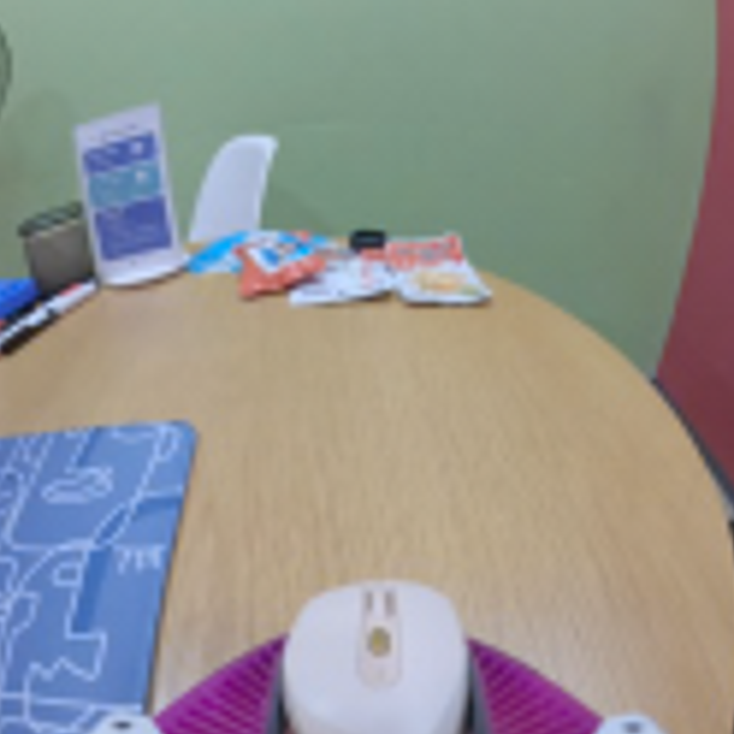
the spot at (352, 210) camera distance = 132.1 cm.
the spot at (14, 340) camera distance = 43.2 cm.
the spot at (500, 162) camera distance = 126.3 cm.
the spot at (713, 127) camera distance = 115.4 cm.
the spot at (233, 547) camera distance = 23.6 cm.
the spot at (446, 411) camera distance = 33.0 cm.
